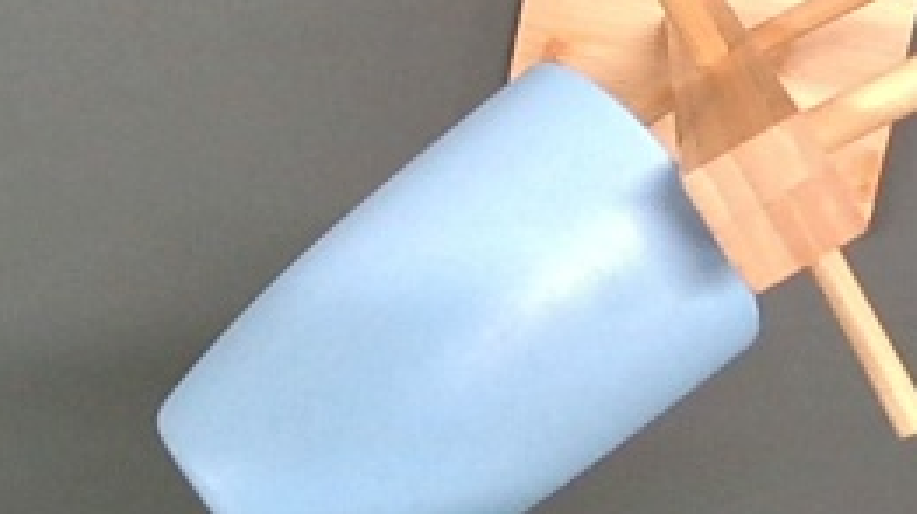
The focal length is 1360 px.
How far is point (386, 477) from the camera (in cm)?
25.0
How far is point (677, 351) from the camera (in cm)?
26.3
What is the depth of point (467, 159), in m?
0.273
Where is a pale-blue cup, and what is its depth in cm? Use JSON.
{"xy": [530, 291], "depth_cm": 25.4}
